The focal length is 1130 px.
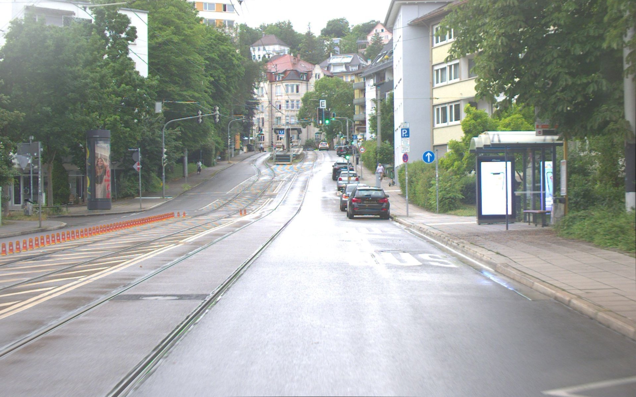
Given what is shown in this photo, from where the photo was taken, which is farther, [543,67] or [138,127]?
[138,127]

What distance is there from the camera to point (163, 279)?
1866 cm

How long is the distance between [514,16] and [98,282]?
44.9ft

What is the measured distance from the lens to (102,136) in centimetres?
6847

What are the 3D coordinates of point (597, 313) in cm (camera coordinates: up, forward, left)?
(-138, 1326, -329)

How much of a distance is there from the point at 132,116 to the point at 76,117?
17.6 meters

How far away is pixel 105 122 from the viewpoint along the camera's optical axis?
70561 mm

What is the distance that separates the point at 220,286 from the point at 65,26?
177 ft

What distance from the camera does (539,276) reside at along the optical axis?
18111 mm

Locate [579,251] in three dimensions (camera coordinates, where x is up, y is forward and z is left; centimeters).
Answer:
(-113, 2273, -527)

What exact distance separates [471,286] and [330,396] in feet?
31.5

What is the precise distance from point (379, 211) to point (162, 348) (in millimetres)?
38940

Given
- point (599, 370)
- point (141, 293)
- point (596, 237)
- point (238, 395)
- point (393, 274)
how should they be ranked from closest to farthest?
point (238, 395)
point (599, 370)
point (141, 293)
point (393, 274)
point (596, 237)

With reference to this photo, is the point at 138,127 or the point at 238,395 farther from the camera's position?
the point at 138,127

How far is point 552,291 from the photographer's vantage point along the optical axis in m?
15.9

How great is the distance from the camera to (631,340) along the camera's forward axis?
11.6m

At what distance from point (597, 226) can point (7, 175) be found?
29.7m

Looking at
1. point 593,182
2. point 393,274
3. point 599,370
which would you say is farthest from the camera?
point 593,182

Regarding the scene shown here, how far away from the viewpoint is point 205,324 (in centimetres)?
1253

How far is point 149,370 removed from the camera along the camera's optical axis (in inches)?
369

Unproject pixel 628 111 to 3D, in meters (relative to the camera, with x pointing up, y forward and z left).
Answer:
(1.88, 25.96, -7.15)

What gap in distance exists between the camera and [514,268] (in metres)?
19.7

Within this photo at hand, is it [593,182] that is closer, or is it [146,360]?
[146,360]
